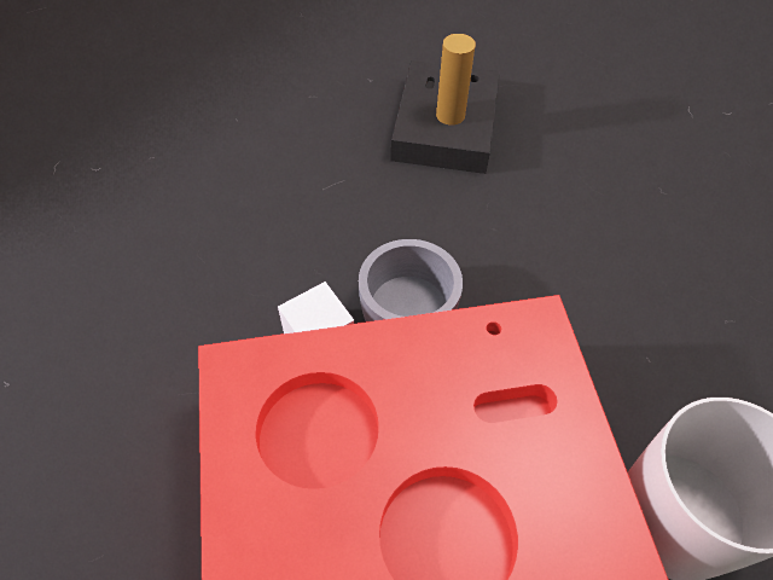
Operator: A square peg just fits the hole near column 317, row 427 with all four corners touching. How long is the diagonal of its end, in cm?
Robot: 4.8 centimetres
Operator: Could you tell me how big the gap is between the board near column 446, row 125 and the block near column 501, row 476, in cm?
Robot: 11.9 centimetres
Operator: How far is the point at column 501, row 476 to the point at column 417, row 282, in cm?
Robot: 12.9 centimetres
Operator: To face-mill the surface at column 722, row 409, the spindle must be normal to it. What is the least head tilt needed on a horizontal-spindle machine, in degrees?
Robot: 1°
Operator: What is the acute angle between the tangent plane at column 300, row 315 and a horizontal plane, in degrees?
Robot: 0°
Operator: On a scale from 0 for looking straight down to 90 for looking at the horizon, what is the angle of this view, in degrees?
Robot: 34°
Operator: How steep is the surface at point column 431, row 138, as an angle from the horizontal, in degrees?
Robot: 1°
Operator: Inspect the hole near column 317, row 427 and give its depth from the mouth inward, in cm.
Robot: 1.0 centimetres
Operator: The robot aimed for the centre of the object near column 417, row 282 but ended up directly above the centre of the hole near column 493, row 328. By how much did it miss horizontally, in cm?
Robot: 5.2 centimetres
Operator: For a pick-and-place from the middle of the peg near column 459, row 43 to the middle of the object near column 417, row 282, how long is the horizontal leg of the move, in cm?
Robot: 13.1 centimetres
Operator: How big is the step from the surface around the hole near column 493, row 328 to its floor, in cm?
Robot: 0.8 centimetres
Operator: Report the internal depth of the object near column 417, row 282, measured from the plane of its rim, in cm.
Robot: 2.4 centimetres
